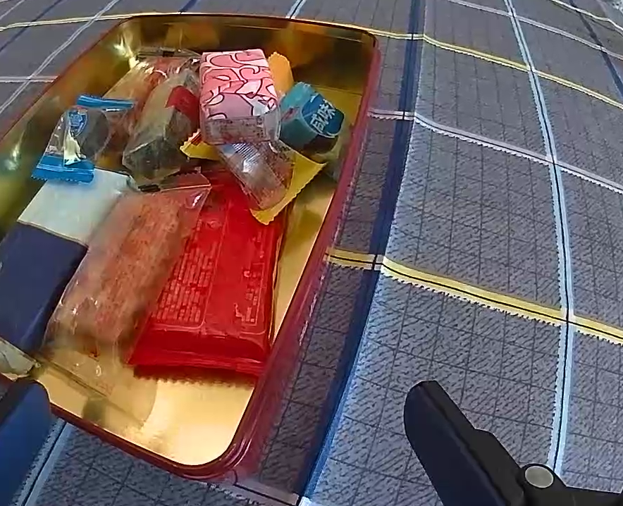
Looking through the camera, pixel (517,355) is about 0.18m away.
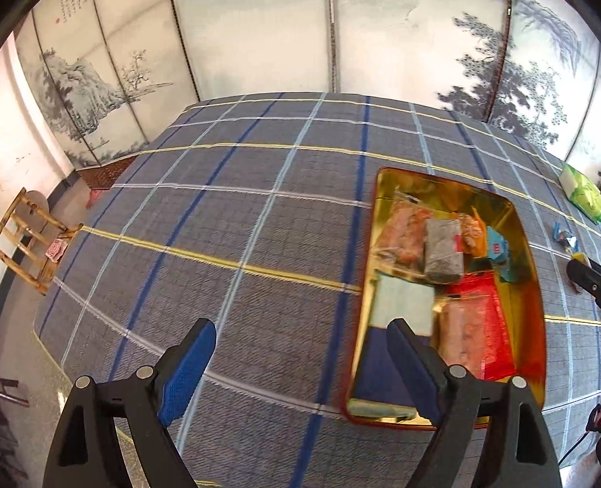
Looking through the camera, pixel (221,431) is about 0.15m away.
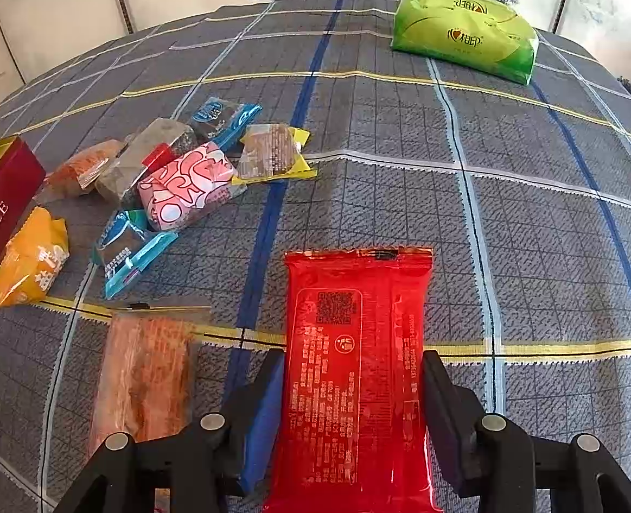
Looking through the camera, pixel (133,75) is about 0.31m away.
